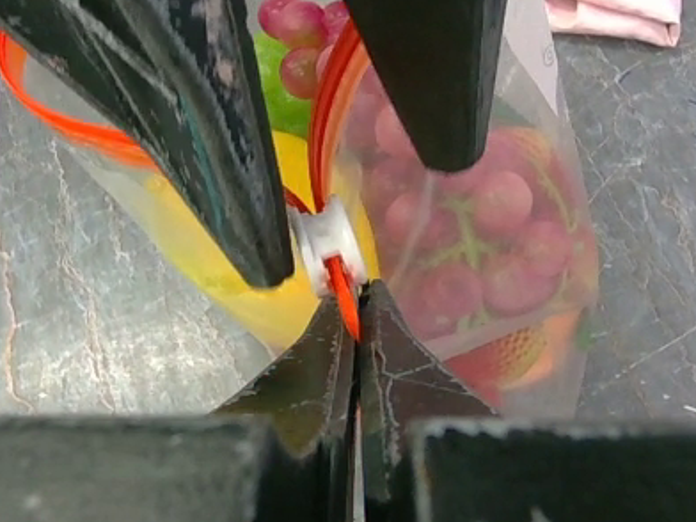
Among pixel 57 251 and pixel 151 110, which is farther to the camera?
pixel 57 251

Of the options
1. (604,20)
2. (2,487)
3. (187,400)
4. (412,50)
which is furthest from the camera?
(604,20)

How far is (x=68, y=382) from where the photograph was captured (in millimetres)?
356

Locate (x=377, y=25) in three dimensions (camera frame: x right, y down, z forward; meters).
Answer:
(0.005, -0.041, 0.119)

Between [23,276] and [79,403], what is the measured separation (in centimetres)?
7.9

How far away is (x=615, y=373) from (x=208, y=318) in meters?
0.208

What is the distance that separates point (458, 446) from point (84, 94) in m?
0.094

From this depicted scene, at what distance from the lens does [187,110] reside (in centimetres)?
8.6

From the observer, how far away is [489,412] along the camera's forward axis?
82mm

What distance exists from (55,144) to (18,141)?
2.2 centimetres

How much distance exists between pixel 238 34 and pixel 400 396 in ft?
0.157

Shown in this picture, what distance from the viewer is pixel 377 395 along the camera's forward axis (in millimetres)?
87

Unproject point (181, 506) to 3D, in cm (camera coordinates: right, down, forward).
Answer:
(-0.8, 1.1, 3.3)

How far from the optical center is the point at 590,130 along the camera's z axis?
394mm

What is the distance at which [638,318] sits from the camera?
1.162ft

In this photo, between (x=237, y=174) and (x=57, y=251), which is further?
(x=57, y=251)

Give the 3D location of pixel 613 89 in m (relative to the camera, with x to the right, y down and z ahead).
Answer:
(0.159, -0.103, 0.404)

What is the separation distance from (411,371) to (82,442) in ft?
0.211

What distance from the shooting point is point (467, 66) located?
0.353 ft

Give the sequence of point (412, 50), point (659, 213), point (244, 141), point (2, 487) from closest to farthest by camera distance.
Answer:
point (2, 487) → point (244, 141) → point (412, 50) → point (659, 213)

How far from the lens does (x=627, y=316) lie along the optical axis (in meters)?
0.355

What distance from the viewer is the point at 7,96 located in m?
0.420

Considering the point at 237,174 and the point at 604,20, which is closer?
the point at 237,174
